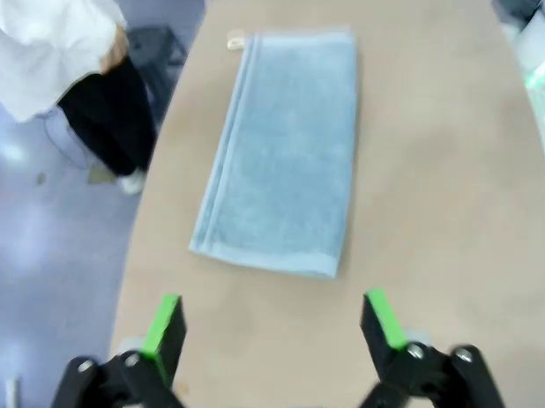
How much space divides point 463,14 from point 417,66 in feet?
0.738

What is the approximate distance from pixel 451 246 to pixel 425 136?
0.153 meters

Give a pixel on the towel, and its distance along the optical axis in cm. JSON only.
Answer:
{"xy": [288, 150], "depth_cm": 40.3}

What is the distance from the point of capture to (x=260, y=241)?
369mm

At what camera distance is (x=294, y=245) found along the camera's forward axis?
363 mm

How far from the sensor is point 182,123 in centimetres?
43.9

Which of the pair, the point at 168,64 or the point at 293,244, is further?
the point at 168,64

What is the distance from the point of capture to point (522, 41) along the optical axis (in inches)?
21.91

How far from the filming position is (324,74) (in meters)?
0.439

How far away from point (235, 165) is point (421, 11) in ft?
1.507

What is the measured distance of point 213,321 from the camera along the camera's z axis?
344 mm

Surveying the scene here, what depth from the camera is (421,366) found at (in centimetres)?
8.5

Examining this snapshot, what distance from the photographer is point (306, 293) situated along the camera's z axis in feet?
1.134

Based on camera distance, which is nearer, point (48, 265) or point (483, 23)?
point (483, 23)

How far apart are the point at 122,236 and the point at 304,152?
3.949 feet

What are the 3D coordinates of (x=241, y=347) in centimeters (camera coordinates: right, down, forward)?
(-3.5, 16.0, 33.1)

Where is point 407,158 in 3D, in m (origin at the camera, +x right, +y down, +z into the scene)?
(0.176, -0.060, 0.388)

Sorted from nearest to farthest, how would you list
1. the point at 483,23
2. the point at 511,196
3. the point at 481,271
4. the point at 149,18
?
the point at 481,271, the point at 511,196, the point at 483,23, the point at 149,18
